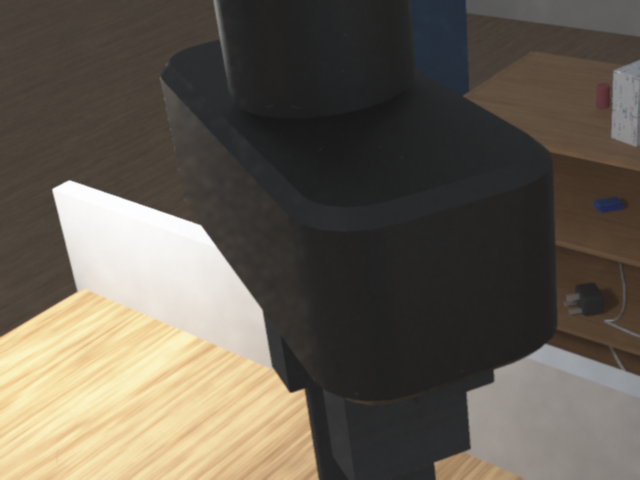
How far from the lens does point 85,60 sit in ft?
13.51

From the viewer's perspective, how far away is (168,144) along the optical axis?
3347mm

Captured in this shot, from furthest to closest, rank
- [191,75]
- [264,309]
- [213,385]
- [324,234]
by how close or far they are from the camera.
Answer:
1. [213,385]
2. [191,75]
3. [264,309]
4. [324,234]

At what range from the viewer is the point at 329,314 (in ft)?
0.74

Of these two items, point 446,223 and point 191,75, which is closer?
point 446,223

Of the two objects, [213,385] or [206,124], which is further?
[213,385]

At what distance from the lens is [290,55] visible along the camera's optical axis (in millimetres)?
249

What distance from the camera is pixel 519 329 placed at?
238 mm

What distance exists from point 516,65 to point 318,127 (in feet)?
4.93

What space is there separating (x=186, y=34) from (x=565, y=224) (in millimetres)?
2969

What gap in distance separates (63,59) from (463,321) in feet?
13.48

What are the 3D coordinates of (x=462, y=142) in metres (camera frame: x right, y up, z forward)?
(0.031, 0.021, 0.239)

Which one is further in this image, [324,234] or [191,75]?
[191,75]

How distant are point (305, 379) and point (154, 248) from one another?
63.9cm

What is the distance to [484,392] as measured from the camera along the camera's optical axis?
2.495 feet

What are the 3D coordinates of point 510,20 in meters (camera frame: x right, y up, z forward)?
(0.699, 0.806, 4.028)

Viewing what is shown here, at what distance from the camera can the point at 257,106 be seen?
10.22 inches

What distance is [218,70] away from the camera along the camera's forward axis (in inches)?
11.99

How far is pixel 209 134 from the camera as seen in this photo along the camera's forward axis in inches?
10.83

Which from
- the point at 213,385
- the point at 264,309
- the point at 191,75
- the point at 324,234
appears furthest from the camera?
the point at 213,385

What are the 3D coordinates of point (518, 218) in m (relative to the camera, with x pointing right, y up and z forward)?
(0.041, 0.004, 0.226)

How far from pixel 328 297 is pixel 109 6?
4.69 metres

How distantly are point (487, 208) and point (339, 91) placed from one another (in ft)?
0.17
